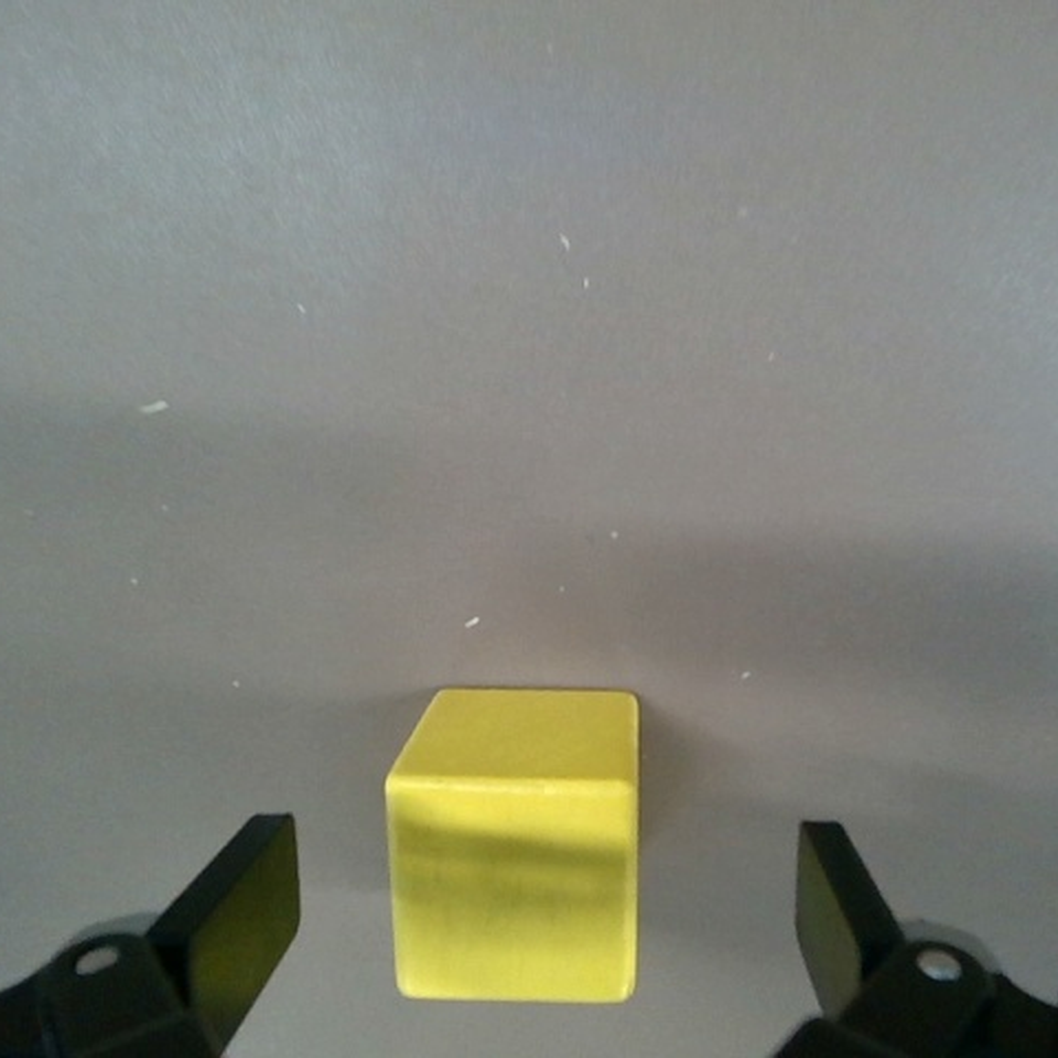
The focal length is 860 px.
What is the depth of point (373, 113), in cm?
19.0
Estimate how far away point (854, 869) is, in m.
0.13
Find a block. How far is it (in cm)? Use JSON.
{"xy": [512, 840], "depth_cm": 16.7}
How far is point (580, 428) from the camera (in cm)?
20.2
